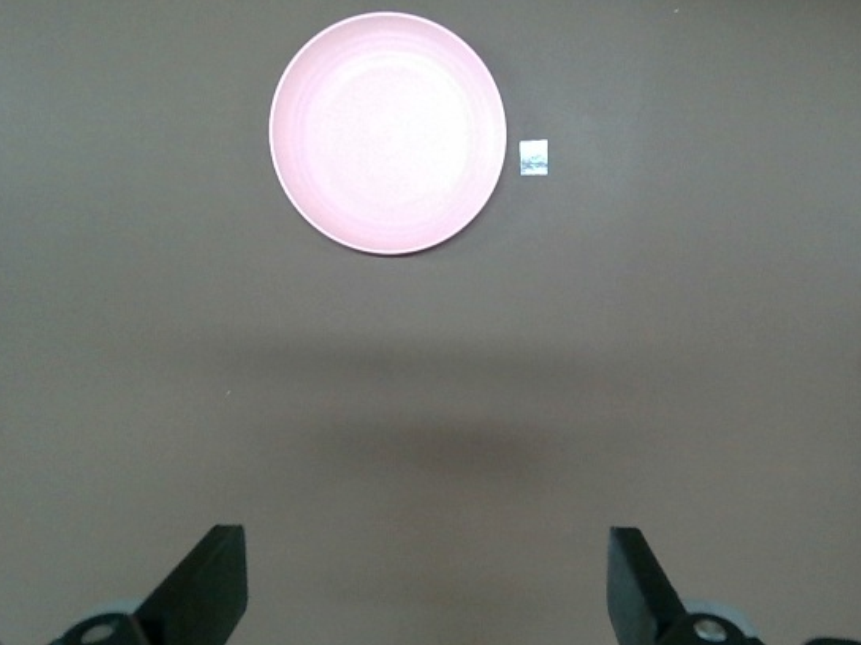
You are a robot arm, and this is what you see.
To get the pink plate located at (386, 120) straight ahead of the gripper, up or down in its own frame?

Up

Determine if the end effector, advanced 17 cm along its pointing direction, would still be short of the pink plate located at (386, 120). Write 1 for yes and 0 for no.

1

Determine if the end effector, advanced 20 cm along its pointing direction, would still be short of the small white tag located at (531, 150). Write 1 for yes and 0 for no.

1

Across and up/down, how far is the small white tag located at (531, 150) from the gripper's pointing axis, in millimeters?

Right: 65 mm, up: 167 mm

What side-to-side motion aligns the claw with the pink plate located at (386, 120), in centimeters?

Left: 5.9 cm

